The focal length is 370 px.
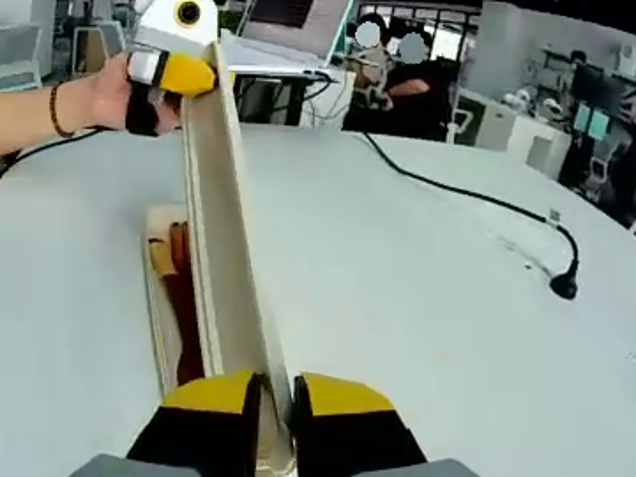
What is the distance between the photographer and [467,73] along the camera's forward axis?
208.82 inches

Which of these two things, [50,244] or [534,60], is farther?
[534,60]

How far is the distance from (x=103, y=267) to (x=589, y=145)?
14.070 feet

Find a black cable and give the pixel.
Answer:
[481,196]

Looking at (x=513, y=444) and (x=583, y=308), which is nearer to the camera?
(x=513, y=444)

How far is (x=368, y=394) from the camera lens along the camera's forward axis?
96 mm

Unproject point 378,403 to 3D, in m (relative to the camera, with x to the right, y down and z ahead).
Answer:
(0.017, 0.044, 0.091)

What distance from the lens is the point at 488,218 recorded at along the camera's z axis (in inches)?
20.05

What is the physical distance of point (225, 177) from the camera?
0.631 feet

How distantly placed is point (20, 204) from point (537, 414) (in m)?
0.486

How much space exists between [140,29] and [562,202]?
2.776 feet

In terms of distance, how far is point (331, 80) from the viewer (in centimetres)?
61.6

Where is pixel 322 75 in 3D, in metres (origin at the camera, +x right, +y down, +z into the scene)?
(0.012, -0.283, 0.605)

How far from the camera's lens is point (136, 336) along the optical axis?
0.208 m

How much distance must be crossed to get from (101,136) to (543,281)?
2.055 feet

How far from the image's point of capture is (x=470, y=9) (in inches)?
191.91

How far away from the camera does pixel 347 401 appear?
9.3cm

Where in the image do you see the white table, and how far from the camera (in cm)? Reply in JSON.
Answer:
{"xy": [461, 313], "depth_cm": 30.4}

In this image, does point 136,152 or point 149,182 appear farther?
point 136,152
